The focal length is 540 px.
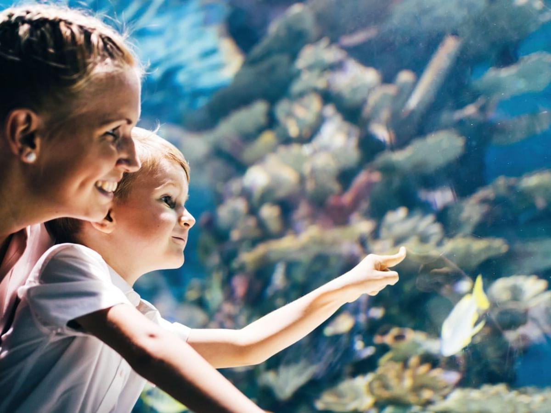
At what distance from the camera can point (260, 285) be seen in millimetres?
2680

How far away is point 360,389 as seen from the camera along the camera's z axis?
94.5 inches

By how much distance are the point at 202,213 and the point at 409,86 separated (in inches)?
48.3

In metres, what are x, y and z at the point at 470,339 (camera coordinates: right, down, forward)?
(0.77, 0.53, 2.12)

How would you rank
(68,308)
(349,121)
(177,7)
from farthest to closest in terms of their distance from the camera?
(177,7) → (349,121) → (68,308)

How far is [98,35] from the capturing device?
1.95 feet

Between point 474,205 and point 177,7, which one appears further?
point 177,7

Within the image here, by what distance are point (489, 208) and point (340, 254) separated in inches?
27.5

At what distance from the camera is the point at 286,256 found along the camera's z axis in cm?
265

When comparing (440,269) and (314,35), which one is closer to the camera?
(440,269)

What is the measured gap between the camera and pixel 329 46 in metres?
2.67

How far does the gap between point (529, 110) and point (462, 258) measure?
0.63 meters

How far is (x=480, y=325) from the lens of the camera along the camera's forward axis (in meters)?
2.10

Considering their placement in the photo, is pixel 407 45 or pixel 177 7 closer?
pixel 407 45

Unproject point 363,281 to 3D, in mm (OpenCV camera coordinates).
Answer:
(144, 123, 877)

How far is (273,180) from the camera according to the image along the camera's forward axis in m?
2.75

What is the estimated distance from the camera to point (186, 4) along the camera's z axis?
3131 millimetres

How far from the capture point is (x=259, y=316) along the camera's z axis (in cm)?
265

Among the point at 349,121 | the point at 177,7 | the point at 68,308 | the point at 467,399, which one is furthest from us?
the point at 177,7

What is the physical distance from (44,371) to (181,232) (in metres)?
0.31

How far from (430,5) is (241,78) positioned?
1.08m

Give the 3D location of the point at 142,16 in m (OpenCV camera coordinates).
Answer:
(-0.80, -1.14, 3.24)

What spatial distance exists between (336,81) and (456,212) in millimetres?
908
